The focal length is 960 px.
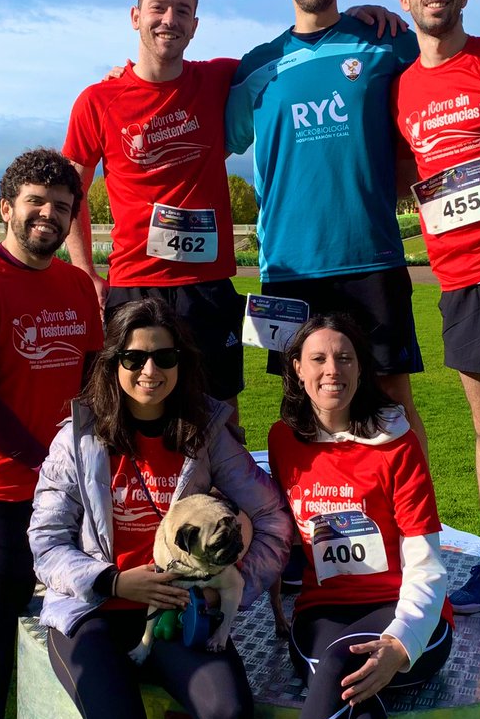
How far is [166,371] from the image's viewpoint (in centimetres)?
286

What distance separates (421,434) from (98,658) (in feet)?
5.97

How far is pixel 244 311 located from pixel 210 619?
1564 millimetres

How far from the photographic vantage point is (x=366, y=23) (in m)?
3.82

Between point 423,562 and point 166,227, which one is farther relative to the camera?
point 166,227

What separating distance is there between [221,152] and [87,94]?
0.59 m

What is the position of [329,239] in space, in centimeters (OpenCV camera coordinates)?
(34, -45, 366)

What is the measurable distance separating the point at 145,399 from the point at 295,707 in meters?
0.99

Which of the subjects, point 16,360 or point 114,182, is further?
point 114,182

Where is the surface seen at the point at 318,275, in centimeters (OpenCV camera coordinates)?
(30, -32, 369)

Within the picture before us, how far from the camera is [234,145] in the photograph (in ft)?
13.1

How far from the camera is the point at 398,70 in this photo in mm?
3740

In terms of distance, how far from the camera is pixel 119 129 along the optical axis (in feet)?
12.8

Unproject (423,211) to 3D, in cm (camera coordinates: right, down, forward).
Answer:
(69, -56, 365)

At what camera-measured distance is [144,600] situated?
8.81ft

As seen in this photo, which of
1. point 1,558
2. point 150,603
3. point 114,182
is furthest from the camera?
point 114,182

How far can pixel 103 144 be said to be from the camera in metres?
4.01

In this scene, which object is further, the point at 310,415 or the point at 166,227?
the point at 166,227

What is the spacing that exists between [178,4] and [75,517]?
203 cm

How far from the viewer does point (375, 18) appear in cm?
384

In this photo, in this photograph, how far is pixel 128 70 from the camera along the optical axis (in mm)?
4032

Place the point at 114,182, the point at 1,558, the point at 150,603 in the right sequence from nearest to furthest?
the point at 150,603 < the point at 1,558 < the point at 114,182

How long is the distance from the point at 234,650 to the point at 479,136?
200cm
